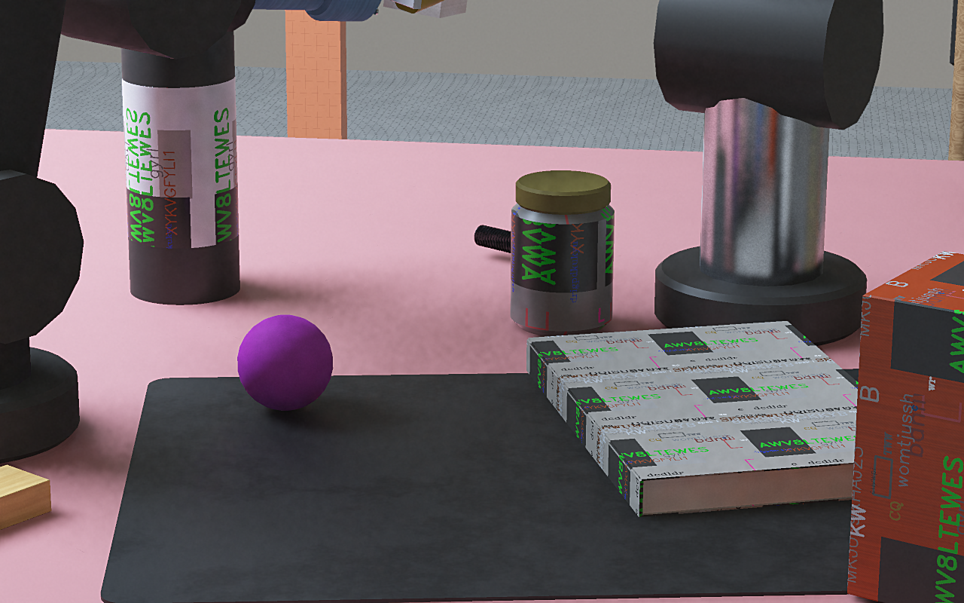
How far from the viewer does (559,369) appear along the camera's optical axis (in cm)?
147.2

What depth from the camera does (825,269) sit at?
64.54 inches

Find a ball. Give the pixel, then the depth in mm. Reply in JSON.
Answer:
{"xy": [285, 362], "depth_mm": 1431}

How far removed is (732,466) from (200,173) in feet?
1.626

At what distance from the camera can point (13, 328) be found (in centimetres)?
137.4

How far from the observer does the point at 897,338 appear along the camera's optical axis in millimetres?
1160

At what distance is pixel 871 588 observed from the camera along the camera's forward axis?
3.940 feet

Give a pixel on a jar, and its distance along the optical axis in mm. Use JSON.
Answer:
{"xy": [562, 253], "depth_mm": 1587}

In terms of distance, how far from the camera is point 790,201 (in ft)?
5.207

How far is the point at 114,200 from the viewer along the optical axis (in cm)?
194.1

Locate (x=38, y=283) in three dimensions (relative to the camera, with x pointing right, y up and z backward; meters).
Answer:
(-0.248, 0.010, -1.381)

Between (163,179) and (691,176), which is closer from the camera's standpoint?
(163,179)

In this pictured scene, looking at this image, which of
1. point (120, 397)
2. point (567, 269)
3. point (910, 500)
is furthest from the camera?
point (567, 269)

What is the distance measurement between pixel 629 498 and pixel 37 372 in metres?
0.359

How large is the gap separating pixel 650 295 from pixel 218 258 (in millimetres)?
298

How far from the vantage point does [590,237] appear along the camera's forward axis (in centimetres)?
158.9

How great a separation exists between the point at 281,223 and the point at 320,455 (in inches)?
20.16

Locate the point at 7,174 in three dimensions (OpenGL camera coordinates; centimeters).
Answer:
(-26.2, 7.0, -135.9)
